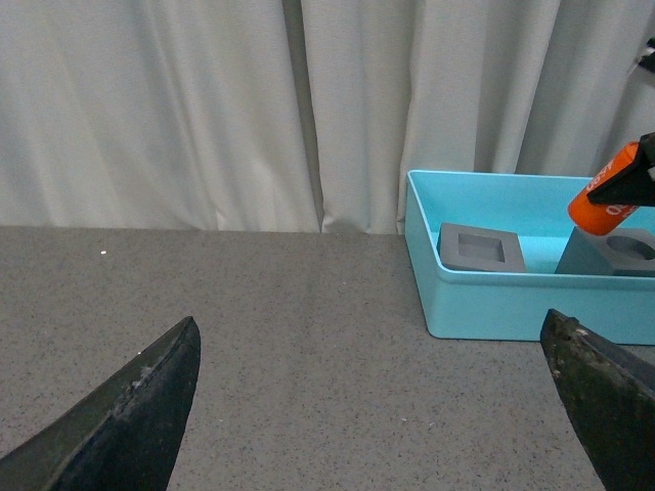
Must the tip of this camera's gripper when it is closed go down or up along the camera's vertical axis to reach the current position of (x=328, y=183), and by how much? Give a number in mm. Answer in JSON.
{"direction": "up", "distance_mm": 115}

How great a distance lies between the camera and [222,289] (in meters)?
0.53

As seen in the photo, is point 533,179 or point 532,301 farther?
point 533,179

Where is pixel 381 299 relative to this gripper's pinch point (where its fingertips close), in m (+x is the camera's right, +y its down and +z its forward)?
(0.059, 0.042, 0.416)

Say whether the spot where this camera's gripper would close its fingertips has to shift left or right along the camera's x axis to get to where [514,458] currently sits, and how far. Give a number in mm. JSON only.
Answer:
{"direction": "right", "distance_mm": 150}

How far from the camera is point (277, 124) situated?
546 mm

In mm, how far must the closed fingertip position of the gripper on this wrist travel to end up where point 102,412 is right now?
59

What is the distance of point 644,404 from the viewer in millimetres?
71

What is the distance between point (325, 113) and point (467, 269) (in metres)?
0.26

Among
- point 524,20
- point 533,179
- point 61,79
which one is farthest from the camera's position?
point 533,179

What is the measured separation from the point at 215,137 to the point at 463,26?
0.35 m

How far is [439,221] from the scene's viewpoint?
640mm

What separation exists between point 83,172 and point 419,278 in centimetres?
50.4

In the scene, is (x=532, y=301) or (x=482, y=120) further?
(x=482, y=120)

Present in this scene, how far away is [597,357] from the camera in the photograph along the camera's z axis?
0.267ft

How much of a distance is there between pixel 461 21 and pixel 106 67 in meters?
0.43

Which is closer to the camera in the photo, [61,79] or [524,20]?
[524,20]

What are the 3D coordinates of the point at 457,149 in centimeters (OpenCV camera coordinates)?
(18.5, -14.4, 57.6)

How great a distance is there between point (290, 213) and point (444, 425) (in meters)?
0.38

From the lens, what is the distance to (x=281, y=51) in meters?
0.49

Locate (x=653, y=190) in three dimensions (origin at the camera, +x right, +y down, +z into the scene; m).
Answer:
(0.285, -0.053, 0.352)

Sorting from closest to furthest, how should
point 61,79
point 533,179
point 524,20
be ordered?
point 524,20, point 61,79, point 533,179

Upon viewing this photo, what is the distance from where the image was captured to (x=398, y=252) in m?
0.61

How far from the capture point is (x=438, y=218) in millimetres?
636

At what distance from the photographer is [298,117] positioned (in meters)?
0.54

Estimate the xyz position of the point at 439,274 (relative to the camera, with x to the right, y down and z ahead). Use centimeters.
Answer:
(11.2, 2.3, 40.5)

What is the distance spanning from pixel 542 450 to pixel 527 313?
0.13m
